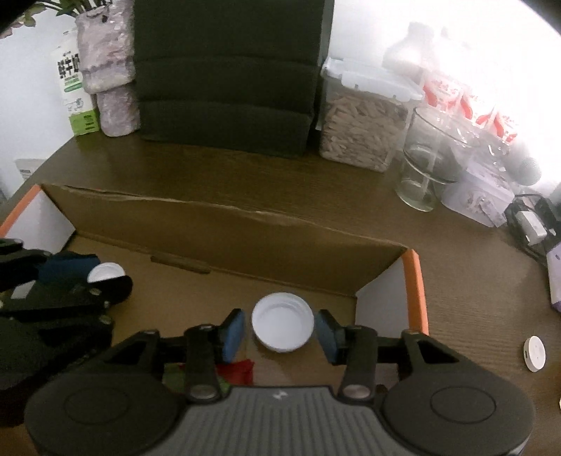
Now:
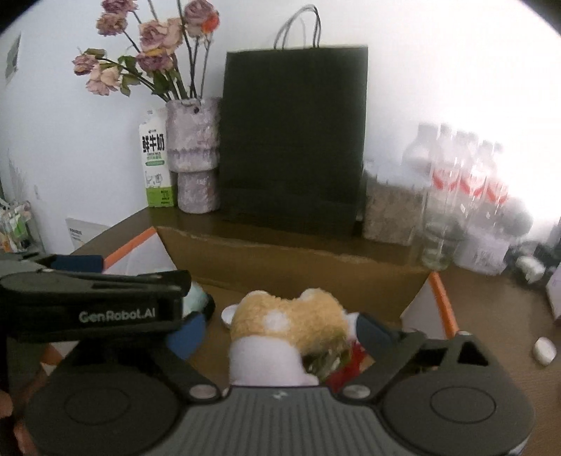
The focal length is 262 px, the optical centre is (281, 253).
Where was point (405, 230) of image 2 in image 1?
[379, 152]
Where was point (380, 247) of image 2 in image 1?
[343, 172]
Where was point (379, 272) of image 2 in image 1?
[320, 240]
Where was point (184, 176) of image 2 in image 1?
[101, 96]
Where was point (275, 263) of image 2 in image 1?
[165, 219]
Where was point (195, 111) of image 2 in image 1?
[103, 20]
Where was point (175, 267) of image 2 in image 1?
[73, 227]
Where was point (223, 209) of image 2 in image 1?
[144, 127]
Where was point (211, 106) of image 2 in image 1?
[125, 9]
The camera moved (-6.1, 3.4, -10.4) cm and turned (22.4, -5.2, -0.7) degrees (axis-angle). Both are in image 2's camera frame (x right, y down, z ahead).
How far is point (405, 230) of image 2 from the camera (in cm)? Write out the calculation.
Same point in image 1: (379, 152)
Lens distortion: too large to triangulate
Depth ≈ 41.4 cm
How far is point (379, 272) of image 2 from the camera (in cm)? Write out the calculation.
Same point in image 1: (320, 240)
Lens distortion: small
Without the rotation = (320, 240) rotated by (-22.4, 5.2, 0.7) degrees = (348, 348)
Parallax in y = 348 - 272 = 76 px
Pixels from centre = 348 - 253 = 95 px
Depth = (focal length · move down - pixels from centre · move ahead) / parallax = (262 · 3.4 - 95 · (-10.4)) / 76 = (890.8 - (-988)) / 76 = 1878.8 / 76 = 24.7 cm
